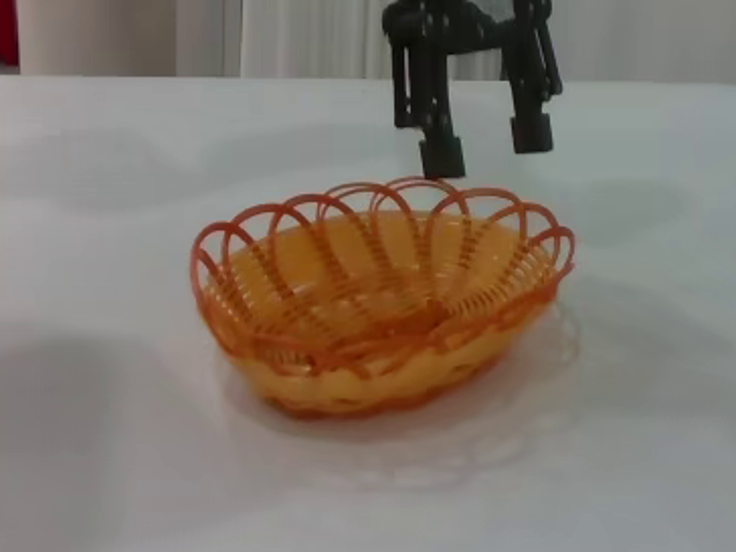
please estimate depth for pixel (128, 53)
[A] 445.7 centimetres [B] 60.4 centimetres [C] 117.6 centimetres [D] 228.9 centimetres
D
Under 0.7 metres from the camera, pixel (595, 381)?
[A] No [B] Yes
B
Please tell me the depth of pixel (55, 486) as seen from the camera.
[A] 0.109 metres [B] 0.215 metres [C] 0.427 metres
C
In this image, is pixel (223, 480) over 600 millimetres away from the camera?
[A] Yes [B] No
B
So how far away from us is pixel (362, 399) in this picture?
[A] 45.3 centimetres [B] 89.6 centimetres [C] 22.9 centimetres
A
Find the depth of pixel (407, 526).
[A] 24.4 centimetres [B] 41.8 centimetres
B
